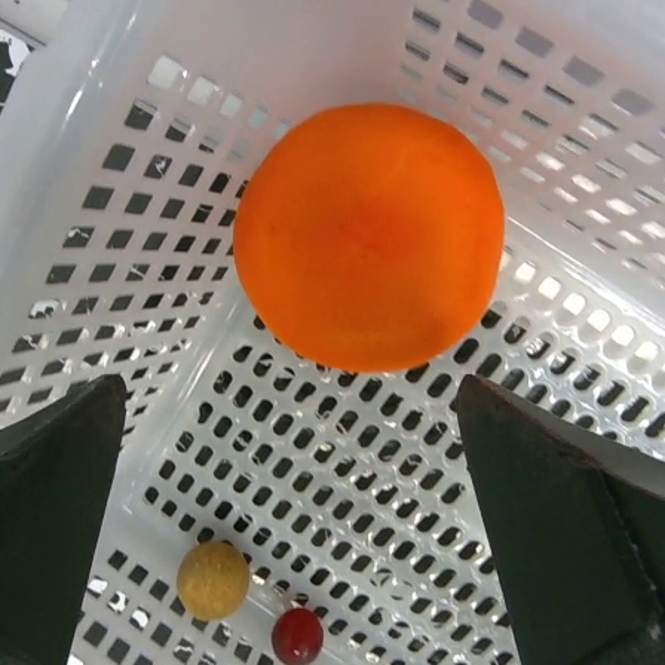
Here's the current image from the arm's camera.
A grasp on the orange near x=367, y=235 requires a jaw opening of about 70 mm.
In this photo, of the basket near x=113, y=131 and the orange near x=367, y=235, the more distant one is the orange.
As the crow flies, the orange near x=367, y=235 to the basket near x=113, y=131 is 64 mm.
